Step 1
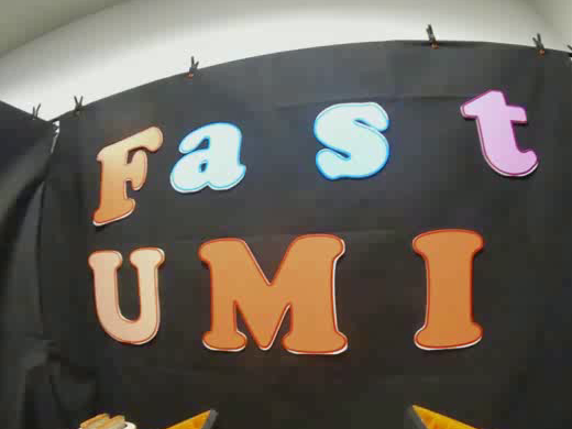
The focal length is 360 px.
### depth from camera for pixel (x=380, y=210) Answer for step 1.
The depth is 29 inches.

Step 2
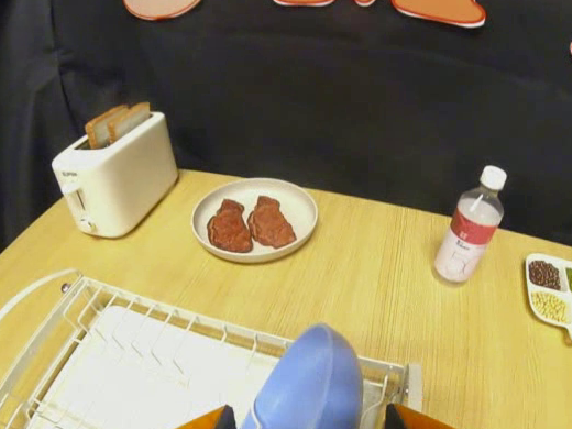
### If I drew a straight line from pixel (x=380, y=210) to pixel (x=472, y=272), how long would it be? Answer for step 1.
Estimated: 10 inches.

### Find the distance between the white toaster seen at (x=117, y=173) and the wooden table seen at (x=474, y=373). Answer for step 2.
Looks like 22 inches.

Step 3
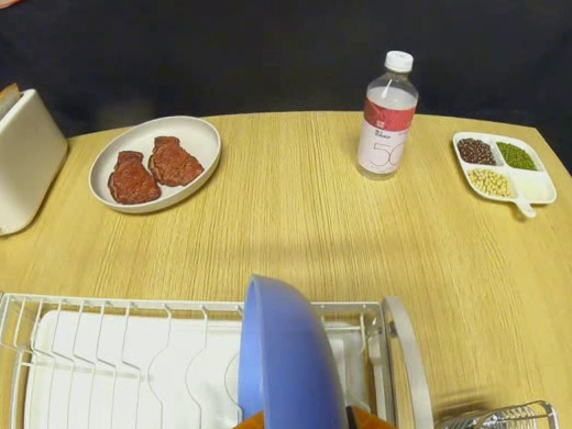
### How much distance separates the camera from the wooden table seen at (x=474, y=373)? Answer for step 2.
About 13 inches.

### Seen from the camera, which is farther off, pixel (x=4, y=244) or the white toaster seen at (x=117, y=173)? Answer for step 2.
Pixel (x=4, y=244) is farther.

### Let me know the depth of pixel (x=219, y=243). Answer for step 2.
Estimated at 20 inches.

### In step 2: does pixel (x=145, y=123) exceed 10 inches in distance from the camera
yep

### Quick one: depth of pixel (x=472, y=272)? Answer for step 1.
I'd estimate 26 inches.

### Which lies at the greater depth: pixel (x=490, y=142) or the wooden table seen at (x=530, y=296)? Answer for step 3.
Probably pixel (x=490, y=142).

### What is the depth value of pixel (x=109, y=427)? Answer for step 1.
The camera is 23 inches from pixel (x=109, y=427).

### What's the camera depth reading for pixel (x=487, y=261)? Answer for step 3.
The depth is 14 inches.

